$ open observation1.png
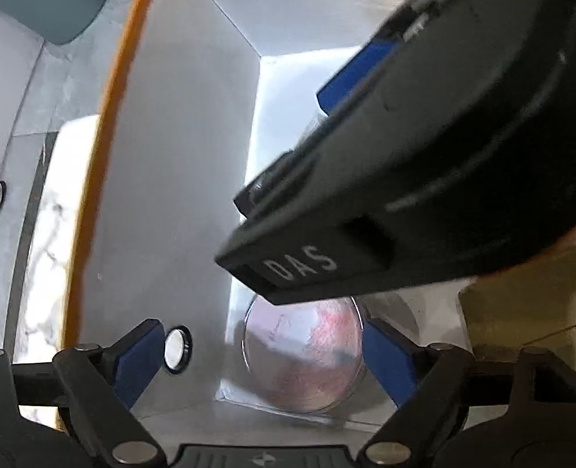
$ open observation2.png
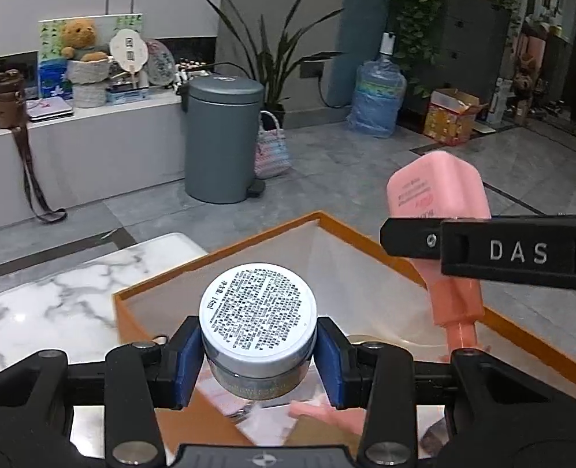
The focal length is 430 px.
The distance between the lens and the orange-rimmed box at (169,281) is 297 millimetres.
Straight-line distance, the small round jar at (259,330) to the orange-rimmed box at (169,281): 186 millimetres.
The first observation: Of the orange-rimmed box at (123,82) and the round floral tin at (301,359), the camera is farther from the round floral tin.
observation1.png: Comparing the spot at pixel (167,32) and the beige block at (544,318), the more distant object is the spot at pixel (167,32).
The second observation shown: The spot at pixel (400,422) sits 71 millimetres from the camera.
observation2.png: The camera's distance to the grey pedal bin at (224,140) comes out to 1328 millimetres.
